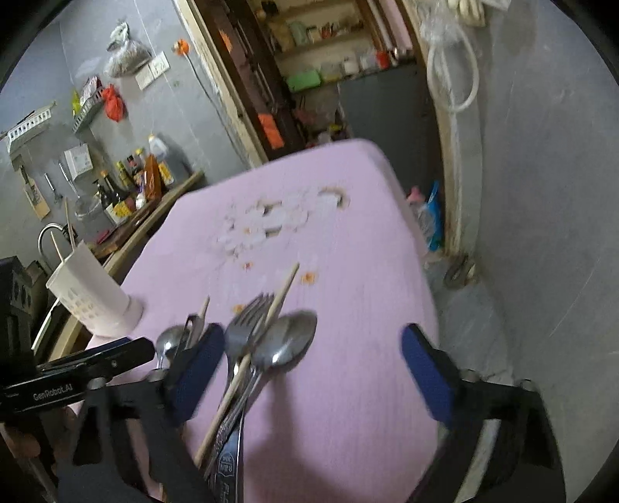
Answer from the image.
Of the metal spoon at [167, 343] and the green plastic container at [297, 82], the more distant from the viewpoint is the green plastic container.
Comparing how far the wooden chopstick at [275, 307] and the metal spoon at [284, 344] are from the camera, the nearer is the metal spoon.
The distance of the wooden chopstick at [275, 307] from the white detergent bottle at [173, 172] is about 86 centimeters.
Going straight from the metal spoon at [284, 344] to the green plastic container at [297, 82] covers 193 centimeters.
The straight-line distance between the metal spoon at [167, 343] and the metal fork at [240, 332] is 9 centimeters.
